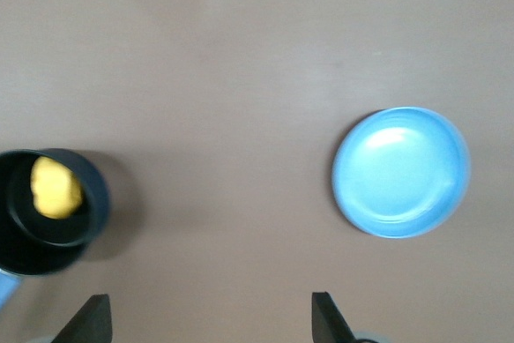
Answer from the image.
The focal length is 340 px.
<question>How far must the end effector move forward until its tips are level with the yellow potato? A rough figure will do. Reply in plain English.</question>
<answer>Roughly 31cm ahead of the tips.</answer>
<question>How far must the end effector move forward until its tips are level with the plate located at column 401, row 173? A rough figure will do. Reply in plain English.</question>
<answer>Roughly 35cm ahead of the tips.</answer>
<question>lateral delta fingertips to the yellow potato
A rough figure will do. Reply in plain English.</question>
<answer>Approximately 23cm to the left.</answer>
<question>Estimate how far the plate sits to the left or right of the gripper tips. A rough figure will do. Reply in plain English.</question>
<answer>My estimate is 27cm to the right.</answer>
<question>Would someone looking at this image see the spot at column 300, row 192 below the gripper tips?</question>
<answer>No.</answer>
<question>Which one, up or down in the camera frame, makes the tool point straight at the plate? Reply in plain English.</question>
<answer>Head up to aim at the plate.</answer>
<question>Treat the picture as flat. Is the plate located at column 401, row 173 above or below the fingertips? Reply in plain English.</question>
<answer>The plate located at column 401, row 173 appears above the fingertips in the picture.</answer>
